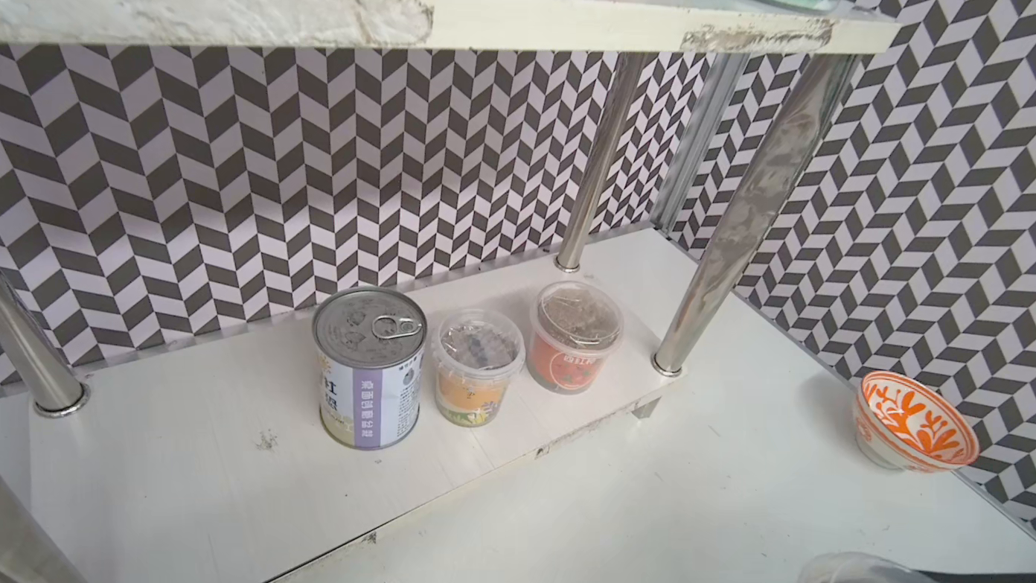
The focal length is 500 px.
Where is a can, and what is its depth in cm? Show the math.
Location: (371, 325)
Opposite edges: (321, 368), (421, 368)
Size in pixels = 421 - 321 = 100 px
True size: about 6.4 cm
Distance from the camera = focal length * true size / size in pixels = 500 * 6.4 / 100 = 32.0 cm
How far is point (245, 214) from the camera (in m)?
0.453
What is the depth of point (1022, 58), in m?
0.491
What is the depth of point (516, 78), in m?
0.532
